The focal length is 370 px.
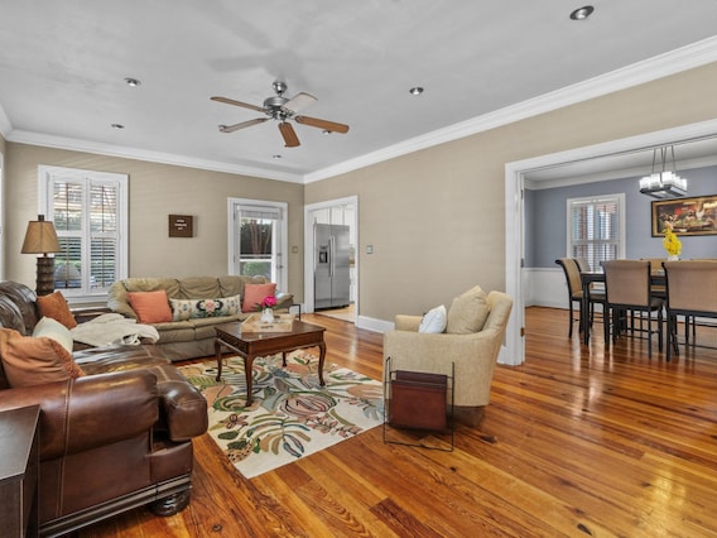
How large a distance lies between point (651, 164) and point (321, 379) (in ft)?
22.5

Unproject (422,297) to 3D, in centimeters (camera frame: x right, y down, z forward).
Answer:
(83, 38, 490)

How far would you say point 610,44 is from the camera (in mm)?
2718

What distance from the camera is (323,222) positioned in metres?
7.67

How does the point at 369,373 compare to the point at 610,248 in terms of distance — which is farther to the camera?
the point at 610,248

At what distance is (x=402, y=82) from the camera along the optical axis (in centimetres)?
326

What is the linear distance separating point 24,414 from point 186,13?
2.34m

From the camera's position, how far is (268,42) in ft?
8.51

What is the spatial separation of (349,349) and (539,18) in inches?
141

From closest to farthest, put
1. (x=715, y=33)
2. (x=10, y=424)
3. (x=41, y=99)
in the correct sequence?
(x=10, y=424) → (x=715, y=33) → (x=41, y=99)

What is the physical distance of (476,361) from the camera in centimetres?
237

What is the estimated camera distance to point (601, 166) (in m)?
6.69

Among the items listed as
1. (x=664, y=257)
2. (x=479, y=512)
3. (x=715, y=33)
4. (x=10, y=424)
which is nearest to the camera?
(x=10, y=424)

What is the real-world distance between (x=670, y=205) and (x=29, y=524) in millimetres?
8441

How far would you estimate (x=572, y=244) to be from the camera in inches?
302

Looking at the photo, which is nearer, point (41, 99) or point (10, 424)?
point (10, 424)

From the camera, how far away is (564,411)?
109 inches

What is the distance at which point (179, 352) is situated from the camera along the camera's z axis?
390 centimetres

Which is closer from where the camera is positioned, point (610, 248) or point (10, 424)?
point (10, 424)

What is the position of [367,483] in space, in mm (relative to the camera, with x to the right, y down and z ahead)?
(46, 1101, 1903)

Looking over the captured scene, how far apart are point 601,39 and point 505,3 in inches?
35.7

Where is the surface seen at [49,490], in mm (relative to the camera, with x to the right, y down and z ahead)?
(-1161, 833, 1356)

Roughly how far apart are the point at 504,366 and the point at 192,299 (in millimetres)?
3603
